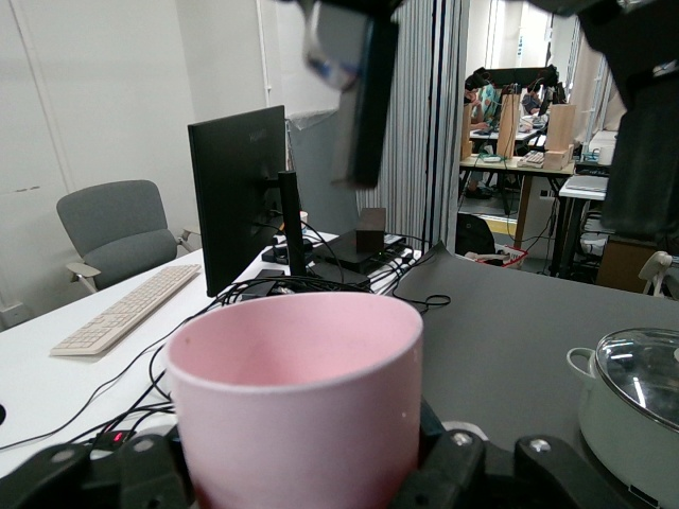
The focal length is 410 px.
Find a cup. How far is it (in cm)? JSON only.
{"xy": [295, 387], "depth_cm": 8.6}
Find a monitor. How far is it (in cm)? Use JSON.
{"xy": [239, 148], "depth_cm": 83.1}
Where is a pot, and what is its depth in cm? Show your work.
Position in the image: (630, 376)
Endpoints: (622, 331), (622, 480)
Size in pixels = 480 − 331 = 149 px
Physical size ≈ 20.9 cm
Distance from the camera = focal length × physical size / size in pixels = 410 × 20.9 / 149 = 57.5 cm
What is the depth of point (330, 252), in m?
1.213
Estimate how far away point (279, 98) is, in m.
2.166
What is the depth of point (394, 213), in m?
1.458
